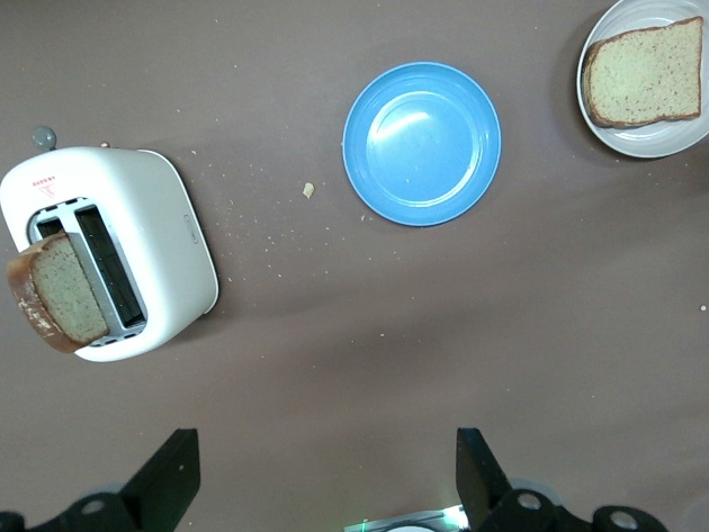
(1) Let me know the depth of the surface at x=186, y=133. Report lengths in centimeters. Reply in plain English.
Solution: The distance from the camera to the surface at x=186, y=133 is 57.2 cm.
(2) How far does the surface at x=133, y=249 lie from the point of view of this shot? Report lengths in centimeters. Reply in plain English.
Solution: The camera sees the surface at x=133, y=249 at a depth of 44.0 cm.
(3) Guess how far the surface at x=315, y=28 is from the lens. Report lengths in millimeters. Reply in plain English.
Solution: Measured from the camera, the surface at x=315, y=28 is 546 mm away.
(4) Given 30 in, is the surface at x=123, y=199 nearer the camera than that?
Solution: Yes.
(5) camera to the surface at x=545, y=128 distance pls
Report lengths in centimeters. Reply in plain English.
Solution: The distance between the lens and the surface at x=545, y=128 is 56.6 cm.
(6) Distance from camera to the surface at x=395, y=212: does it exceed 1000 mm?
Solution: No.
